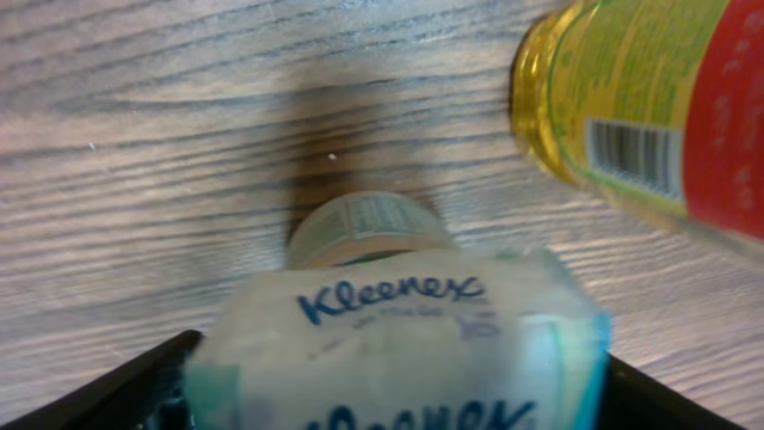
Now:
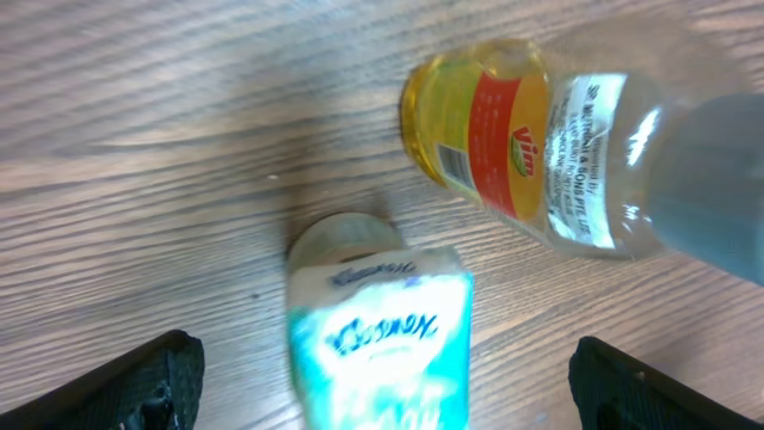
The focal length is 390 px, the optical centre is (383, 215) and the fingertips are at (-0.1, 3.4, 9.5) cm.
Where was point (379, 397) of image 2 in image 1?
out of view
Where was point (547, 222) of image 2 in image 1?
out of view
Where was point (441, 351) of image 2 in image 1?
out of view
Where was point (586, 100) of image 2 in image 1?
out of view
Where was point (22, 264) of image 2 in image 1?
[10, 248]
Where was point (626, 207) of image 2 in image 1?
out of view
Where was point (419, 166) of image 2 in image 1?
[534, 155]
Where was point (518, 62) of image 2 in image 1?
out of view
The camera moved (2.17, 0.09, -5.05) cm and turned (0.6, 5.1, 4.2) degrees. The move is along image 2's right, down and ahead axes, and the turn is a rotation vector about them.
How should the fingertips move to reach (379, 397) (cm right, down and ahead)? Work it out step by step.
In image 1: out of view, so can't triangulate
Depth ≈ 10.3 cm
Right of the camera = (x - centre x) × depth / focal length = (379 - 383) × 10.3 / 390 = -0.1 cm
Down from the camera = (y - centre y) × depth / focal length = (397 - 215) × 10.3 / 390 = 4.8 cm
From the fingertips = (right, down, depth) - fingertips = (-0.1, 4.8, 10.3) - (-0.1, 3.4, 9.5) = (0.0, 1.4, 0.8) cm
Between the fingers? maybe
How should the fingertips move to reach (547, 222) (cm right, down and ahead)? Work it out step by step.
In image 1: out of view, so can't triangulate
Depth ≈ 9.6 cm
Right of the camera = (x - centre x) × depth / focal length = (547 - 383) × 9.6 / 390 = 4.0 cm
Down from the camera = (y - centre y) × depth / focal length = (222 - 215) × 9.6 / 390 = 0.2 cm
From the fingertips = (right, down, depth) - fingertips = (4.0, 0.2, 9.6) - (-0.1, 3.4, 9.5) = (4.1, -3.2, 0.1) cm
Between the fingers? no
